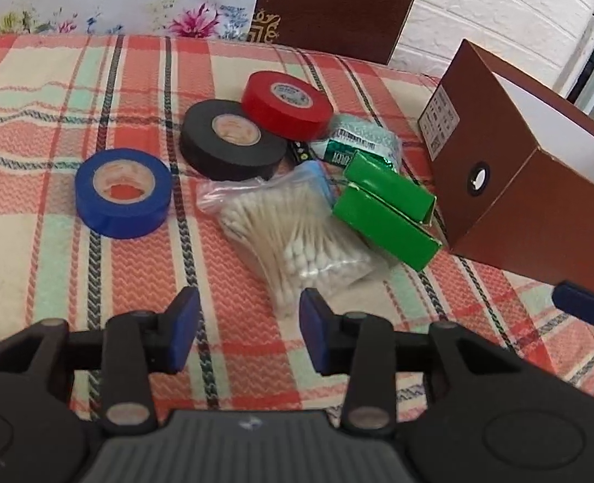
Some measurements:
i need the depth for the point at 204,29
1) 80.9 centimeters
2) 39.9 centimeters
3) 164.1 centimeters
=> 2
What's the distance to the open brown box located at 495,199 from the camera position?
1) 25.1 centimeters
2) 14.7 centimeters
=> 1
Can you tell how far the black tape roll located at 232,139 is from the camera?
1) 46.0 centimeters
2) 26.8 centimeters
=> 2
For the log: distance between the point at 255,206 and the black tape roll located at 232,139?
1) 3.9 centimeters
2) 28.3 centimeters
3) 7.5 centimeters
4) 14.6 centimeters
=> 3
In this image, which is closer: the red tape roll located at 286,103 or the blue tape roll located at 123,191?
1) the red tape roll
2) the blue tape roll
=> 2
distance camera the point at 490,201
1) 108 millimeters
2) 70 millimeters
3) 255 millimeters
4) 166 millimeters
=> 3
